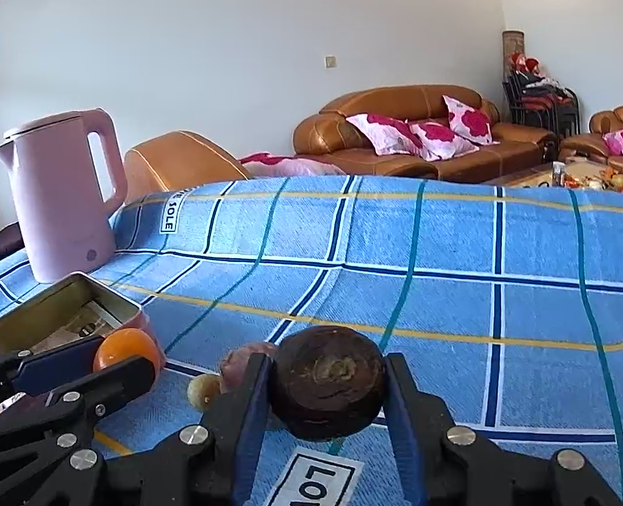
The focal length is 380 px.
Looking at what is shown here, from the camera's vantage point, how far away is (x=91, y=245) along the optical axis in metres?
0.447

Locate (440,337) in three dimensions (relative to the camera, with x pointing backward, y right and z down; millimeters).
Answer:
(-246, 89, 58)

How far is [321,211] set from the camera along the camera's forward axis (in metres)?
0.384

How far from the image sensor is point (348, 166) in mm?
1992

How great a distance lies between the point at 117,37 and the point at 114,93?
1.181 feet

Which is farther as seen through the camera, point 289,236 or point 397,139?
point 397,139

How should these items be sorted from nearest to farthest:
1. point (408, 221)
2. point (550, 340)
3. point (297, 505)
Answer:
1. point (297, 505)
2. point (550, 340)
3. point (408, 221)

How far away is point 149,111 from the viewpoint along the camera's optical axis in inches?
80.15

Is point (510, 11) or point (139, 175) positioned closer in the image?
point (139, 175)

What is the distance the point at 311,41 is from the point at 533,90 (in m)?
2.248

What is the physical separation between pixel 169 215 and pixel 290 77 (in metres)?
2.300

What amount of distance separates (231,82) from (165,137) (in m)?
1.143

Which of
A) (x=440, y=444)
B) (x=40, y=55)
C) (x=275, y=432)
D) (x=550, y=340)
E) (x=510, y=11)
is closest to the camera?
(x=440, y=444)

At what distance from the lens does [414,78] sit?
2956 mm

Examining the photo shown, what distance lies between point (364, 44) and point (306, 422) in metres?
3.085

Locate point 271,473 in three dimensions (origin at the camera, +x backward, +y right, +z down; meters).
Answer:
(-0.167, -0.021, 0.112)

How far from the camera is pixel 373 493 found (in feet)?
0.491

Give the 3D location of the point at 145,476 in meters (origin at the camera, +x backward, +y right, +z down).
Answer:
(-0.062, -0.035, 0.045)

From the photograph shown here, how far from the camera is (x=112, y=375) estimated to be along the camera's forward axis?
138mm

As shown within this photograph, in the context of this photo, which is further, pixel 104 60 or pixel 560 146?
pixel 560 146

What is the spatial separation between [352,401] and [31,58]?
2.492 m

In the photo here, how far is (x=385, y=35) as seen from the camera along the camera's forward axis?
2699mm

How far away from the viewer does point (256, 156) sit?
6.412 feet
